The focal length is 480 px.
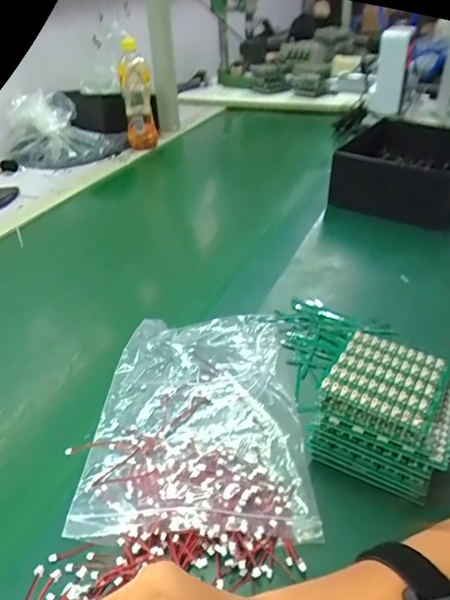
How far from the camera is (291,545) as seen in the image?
32.6cm

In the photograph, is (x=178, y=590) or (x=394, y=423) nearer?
(x=178, y=590)

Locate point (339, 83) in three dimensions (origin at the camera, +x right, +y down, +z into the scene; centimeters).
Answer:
(29.3, -55.5, 122.7)

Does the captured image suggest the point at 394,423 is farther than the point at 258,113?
No

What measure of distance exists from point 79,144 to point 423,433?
94.4cm

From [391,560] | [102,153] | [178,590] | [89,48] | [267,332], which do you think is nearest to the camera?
[178,590]

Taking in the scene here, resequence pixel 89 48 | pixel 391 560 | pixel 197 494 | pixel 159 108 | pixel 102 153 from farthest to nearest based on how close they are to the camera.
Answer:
pixel 89 48 → pixel 159 108 → pixel 102 153 → pixel 197 494 → pixel 391 560

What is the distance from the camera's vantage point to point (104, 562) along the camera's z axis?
319 millimetres

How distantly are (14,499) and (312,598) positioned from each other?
25.9 centimetres

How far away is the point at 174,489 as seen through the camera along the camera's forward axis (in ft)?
1.12

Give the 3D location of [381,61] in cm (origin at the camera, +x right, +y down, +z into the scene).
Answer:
(34.1, -51.7, 104.1)

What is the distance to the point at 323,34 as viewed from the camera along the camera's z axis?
1.61 meters

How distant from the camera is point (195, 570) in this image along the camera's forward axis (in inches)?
12.46

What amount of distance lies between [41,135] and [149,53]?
33.1 cm

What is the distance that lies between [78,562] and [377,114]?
3.722ft

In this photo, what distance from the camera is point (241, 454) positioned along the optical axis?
38.9 centimetres

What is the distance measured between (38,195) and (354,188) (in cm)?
58.3

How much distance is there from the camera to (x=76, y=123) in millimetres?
1111

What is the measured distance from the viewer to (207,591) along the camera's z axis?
22.2 cm

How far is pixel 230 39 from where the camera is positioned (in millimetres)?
1553

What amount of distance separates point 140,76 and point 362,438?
37.10 inches

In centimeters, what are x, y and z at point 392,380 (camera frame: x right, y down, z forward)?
(12.8, 6.1, 36.7)

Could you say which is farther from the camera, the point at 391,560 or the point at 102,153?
the point at 102,153
